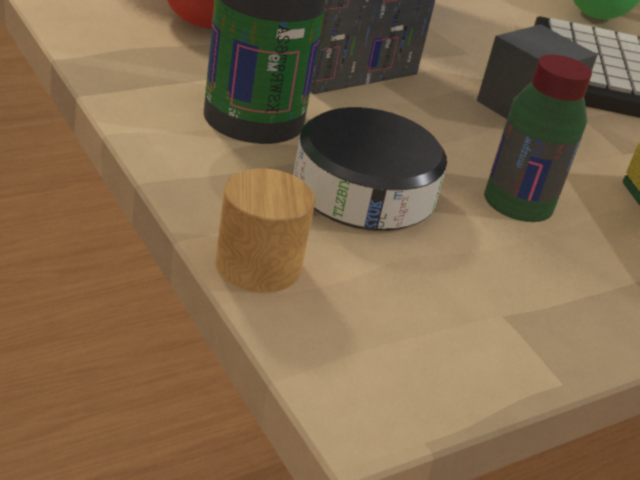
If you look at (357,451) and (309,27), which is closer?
(357,451)

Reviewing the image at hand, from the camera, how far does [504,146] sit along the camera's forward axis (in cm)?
54.8

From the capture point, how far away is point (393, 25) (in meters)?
0.652

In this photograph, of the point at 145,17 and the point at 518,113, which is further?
the point at 145,17

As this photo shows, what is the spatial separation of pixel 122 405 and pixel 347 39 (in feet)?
2.617

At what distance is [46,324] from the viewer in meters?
1.388

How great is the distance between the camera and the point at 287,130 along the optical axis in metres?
0.584

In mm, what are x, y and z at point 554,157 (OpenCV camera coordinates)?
(132, -46, 534)

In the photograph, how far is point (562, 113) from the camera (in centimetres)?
52.1

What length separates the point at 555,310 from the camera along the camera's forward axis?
49.5cm

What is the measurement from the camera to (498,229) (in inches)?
21.57

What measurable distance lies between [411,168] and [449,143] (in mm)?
111

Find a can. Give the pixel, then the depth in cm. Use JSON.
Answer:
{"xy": [370, 168], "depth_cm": 51.1}

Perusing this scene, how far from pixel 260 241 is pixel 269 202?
1.9 cm

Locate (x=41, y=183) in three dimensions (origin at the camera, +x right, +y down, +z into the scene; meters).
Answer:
(-0.489, -0.099, 1.668)

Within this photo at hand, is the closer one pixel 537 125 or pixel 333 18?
pixel 537 125

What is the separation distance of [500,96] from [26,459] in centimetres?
81.4

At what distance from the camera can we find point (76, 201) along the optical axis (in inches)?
64.65

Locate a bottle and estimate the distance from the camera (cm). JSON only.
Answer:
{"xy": [540, 141], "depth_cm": 52.8}
